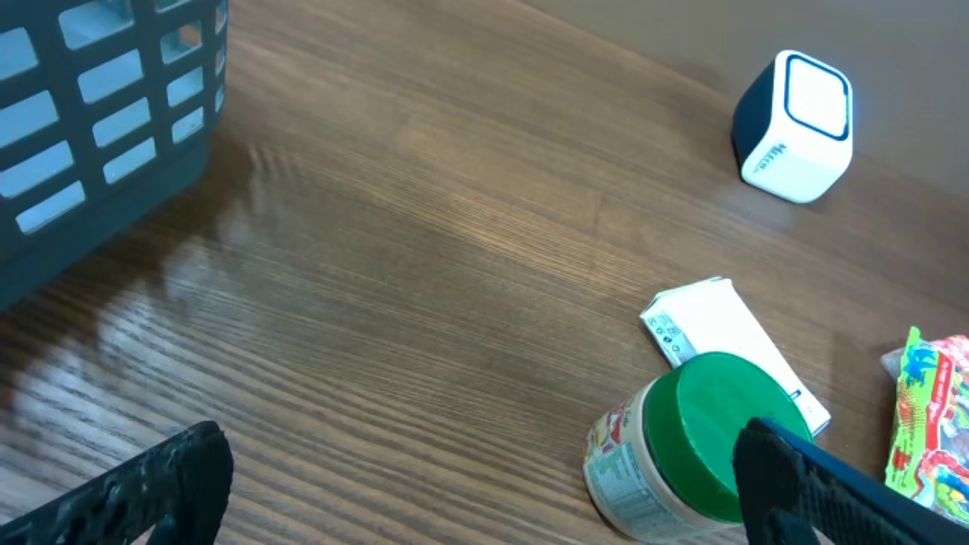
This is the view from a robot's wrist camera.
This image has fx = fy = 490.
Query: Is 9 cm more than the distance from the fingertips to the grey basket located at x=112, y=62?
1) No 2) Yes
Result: 1
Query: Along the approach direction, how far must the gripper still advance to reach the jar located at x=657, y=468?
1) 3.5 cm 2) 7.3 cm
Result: 2
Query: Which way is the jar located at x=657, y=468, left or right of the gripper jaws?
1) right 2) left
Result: 1
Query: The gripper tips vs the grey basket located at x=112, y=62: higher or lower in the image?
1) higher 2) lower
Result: 2
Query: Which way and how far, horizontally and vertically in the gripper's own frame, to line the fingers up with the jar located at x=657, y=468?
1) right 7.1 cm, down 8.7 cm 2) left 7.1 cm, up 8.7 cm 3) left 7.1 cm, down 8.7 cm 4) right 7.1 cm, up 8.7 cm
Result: 1
